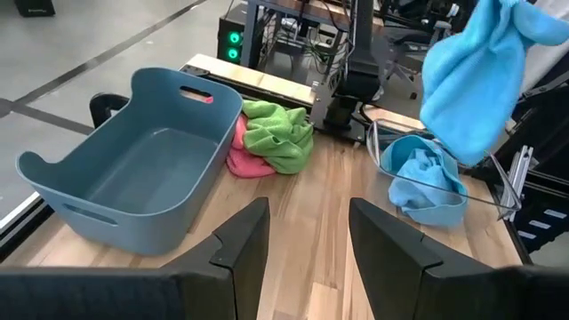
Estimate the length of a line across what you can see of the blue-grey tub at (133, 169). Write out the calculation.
Real size: about 28.2 cm
Edge pixels: (80, 235), (170, 69)
Size in pixels = sqrt((170 - 80)^2 + (235 - 69)^2) = 189 px
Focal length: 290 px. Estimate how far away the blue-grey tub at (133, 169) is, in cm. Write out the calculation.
Depth = focal length * real size / size in pixels = 290 * 28.2 / 189 = 43.3 cm
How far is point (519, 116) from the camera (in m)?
0.56
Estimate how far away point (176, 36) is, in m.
2.82
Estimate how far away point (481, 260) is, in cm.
48.6
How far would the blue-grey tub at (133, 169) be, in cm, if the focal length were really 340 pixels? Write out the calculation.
Depth = focal length * real size / size in pixels = 340 * 28.2 / 189 = 50.7 cm
